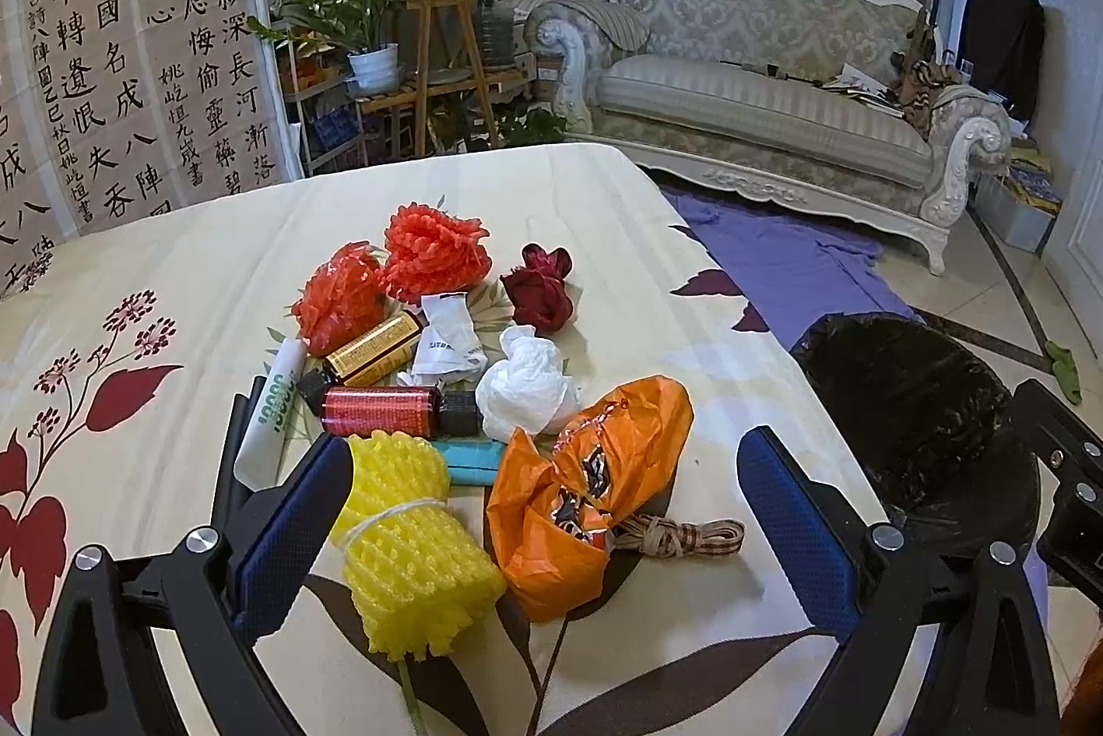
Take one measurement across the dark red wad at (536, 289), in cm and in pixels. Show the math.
True size ≈ 3.3 cm
Edges: (505, 290), (566, 289)
Size in pixels = √((566 - 505)² + (290 - 289)²) = 61 px
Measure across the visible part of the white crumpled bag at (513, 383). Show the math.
True size ≈ 3.7 cm
Edges: (475, 390), (564, 374)
Size in pixels = √((564 - 475)² + (390 - 374)²) = 90 px
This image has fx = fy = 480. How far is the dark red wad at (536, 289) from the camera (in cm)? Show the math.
Distance = focal length × true size / size in pixels = 480 × 3.3 / 61 = 26.0 cm
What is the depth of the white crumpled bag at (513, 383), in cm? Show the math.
Distance = focal length × true size / size in pixels = 480 × 3.7 / 90 = 19.7 cm
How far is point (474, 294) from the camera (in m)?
0.29
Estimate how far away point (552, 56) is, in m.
1.68
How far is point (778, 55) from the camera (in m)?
1.74
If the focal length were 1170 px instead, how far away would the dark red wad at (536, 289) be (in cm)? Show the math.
Distance = focal length × true size / size in pixels = 1170 × 3.3 / 61 = 63.3 cm
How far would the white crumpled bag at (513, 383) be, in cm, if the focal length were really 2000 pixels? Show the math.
Distance = focal length × true size / size in pixels = 2000 × 3.7 / 90 = 82.2 cm
